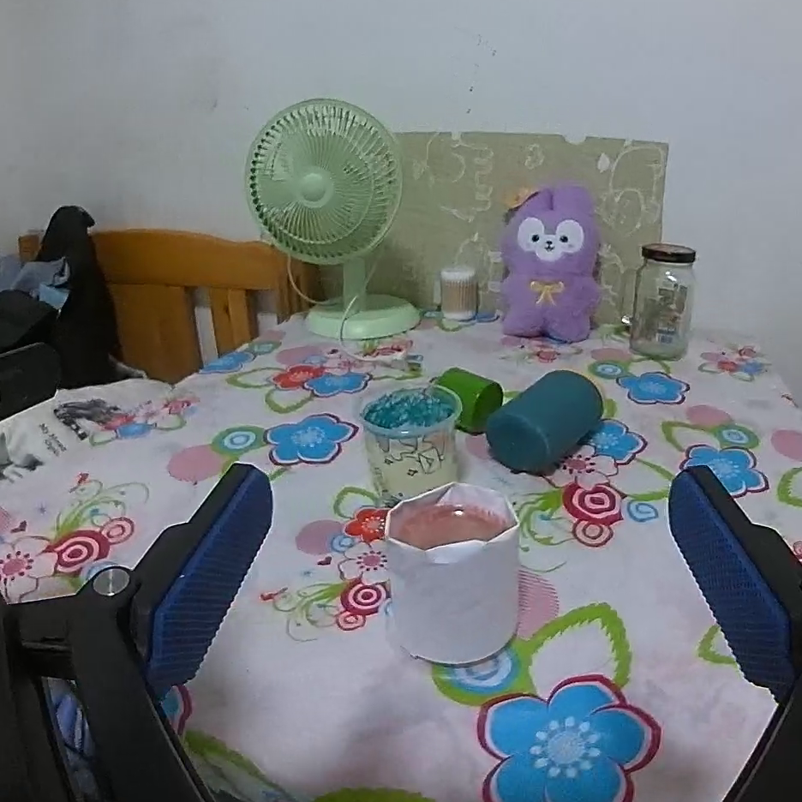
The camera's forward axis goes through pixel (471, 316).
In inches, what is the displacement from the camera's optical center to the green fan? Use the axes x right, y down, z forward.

(-7.1, -7.3, 24.4)

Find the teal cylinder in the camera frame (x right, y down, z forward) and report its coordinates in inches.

(2.8, 2.7, 16.5)

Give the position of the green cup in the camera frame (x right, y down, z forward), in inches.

(0.4, 2.5, 18.3)

